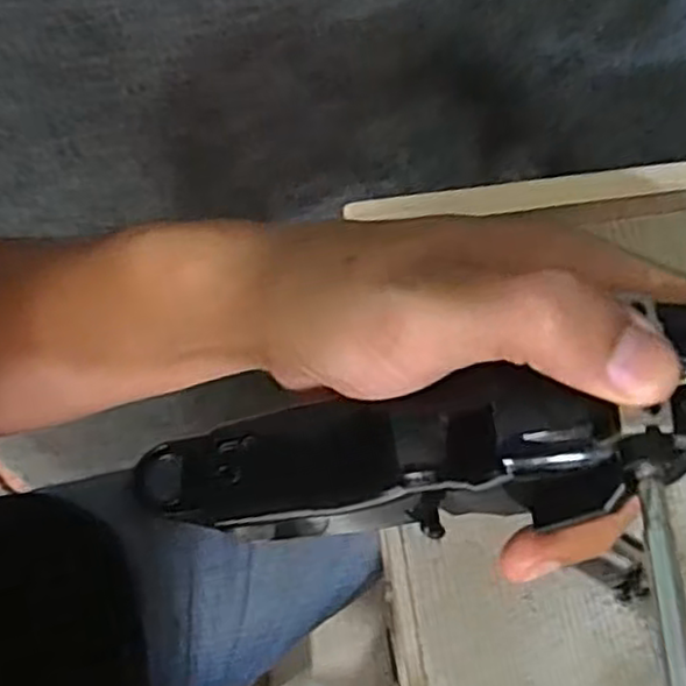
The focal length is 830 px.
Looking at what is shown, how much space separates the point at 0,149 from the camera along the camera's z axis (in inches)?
21.77

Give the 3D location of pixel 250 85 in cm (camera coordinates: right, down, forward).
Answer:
(-5.4, -15.7, 54.3)

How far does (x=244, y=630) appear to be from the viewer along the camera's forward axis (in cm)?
57.4

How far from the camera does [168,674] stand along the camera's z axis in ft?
1.745

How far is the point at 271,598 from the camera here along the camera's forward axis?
23.28 inches

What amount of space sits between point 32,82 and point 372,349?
39.4cm

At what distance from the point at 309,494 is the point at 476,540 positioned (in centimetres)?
5.5

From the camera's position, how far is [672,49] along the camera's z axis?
0.556 metres

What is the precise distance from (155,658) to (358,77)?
395 millimetres

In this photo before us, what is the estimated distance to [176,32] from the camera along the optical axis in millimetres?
504

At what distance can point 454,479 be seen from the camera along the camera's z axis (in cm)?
20.5

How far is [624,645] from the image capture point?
0.226m

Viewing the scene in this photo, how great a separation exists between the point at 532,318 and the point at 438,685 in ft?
0.389

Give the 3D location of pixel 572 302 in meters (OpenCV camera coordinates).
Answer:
(0.048, -0.008, 0.169)

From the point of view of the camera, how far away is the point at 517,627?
9.17 inches

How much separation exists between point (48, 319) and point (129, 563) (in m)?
0.302

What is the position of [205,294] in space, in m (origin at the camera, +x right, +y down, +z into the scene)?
(-0.039, -0.013, 0.250)
